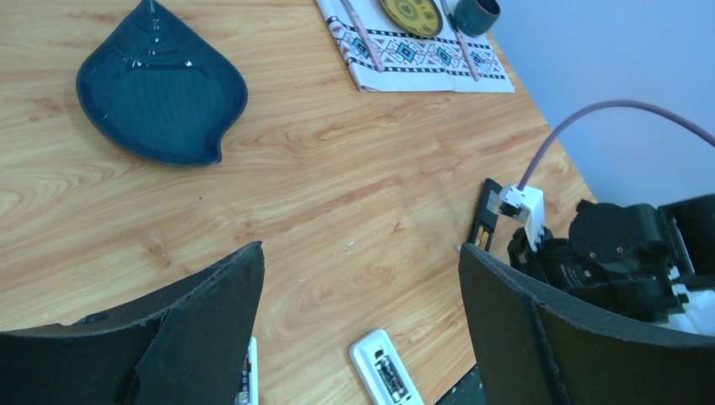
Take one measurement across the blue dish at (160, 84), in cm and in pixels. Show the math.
Actual size ≈ 15.5 cm
Edge pixels: (102, 43), (221, 143)
Size in pixels = √((221 - 102)² + (143 - 43)²) = 155 px
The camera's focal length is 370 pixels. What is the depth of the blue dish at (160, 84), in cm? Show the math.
Depth = focal length × actual size / size in pixels = 370 × 15.5 / 155 = 37.0 cm
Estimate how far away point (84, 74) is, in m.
0.349
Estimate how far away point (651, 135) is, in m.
0.700
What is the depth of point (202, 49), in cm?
42.6
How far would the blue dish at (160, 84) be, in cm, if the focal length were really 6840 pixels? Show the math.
Depth = focal length × actual size / size in pixels = 6840 × 15.5 / 155 = 684.0 cm
